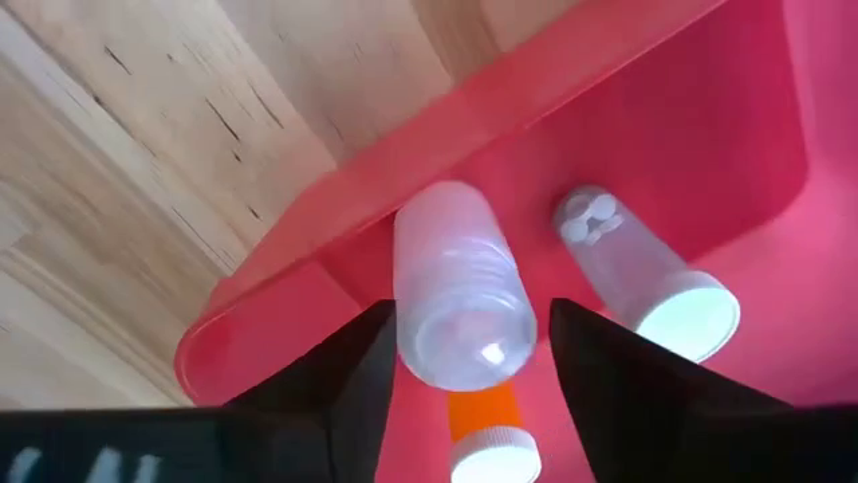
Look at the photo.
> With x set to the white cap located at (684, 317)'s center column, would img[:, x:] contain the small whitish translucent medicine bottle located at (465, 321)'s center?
No.
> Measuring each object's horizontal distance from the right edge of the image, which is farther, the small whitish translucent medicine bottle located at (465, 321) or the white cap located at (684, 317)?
The small whitish translucent medicine bottle.
